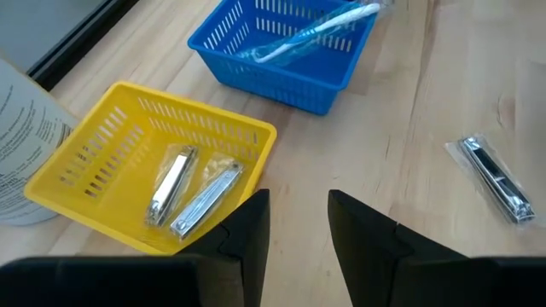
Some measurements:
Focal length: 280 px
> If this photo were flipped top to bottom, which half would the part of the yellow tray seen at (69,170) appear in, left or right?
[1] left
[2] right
1
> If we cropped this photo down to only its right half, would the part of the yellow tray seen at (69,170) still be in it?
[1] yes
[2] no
2
